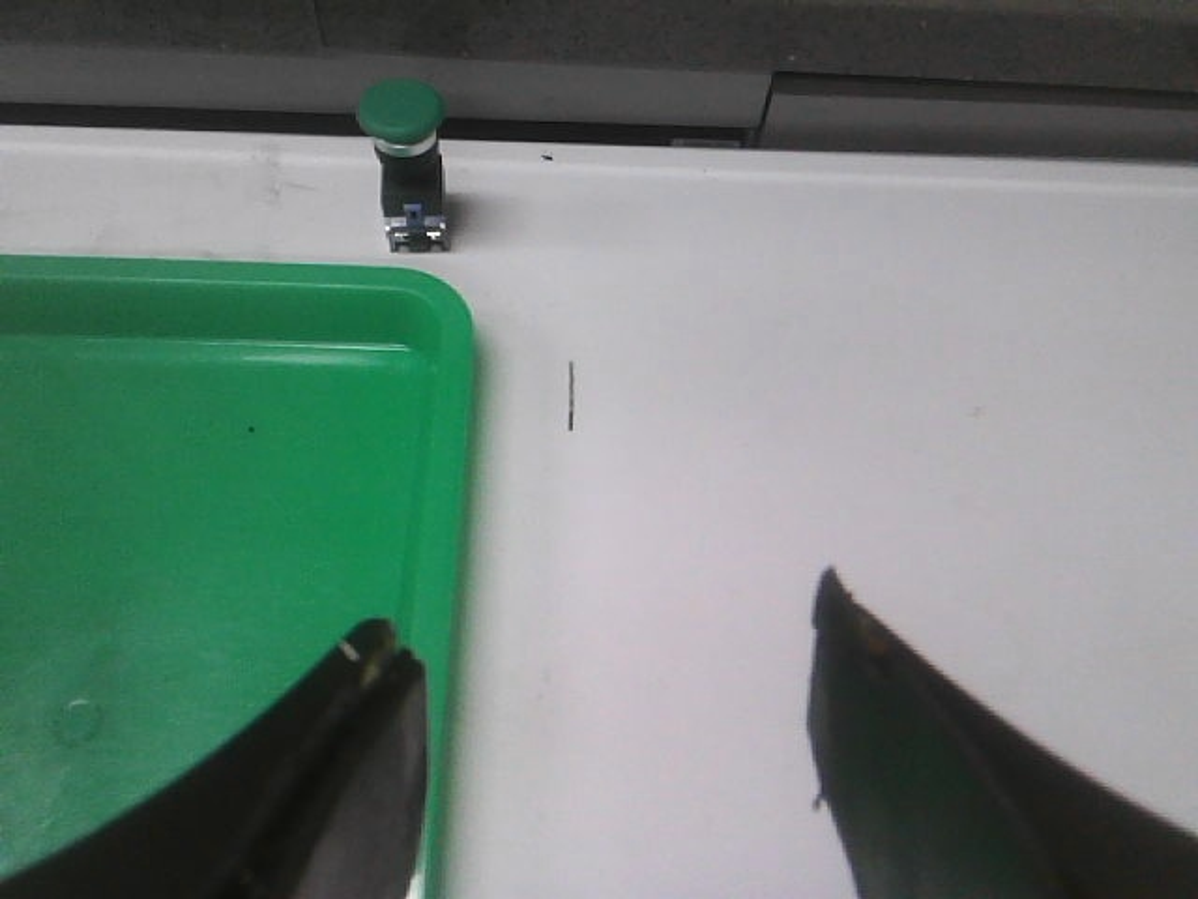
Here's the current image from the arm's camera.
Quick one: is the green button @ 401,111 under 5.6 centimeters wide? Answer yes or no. Yes
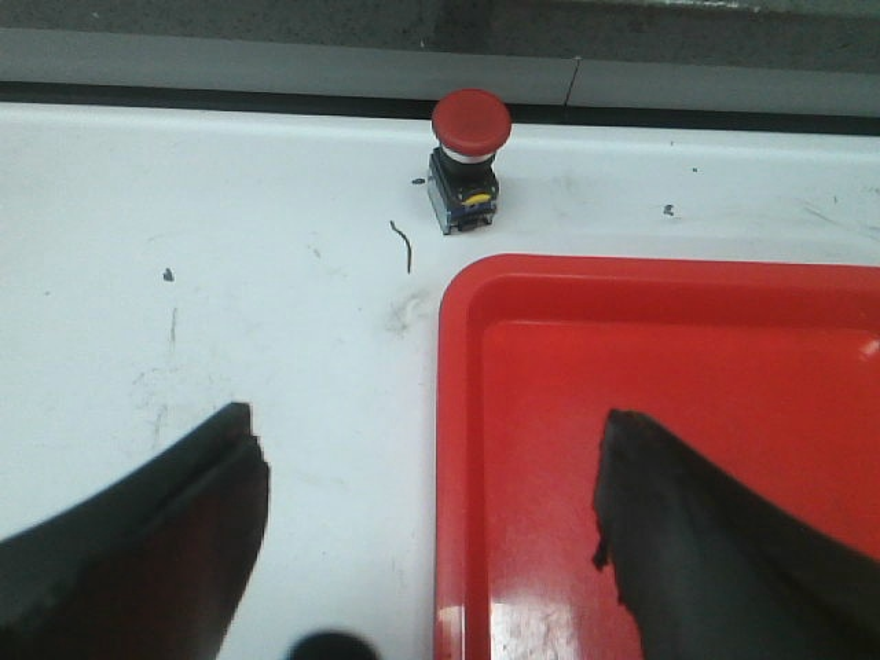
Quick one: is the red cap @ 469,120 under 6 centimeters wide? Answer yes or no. Yes
